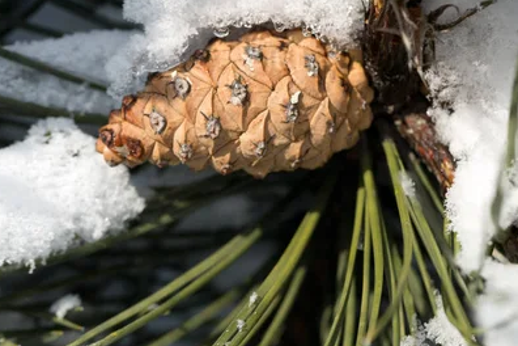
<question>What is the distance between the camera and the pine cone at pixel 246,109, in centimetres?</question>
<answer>Approximately 21.2 cm.</answer>
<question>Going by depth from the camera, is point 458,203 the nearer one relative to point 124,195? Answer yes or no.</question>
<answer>Yes.</answer>
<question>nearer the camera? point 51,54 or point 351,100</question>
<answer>Pretty sure it's point 351,100.</answer>
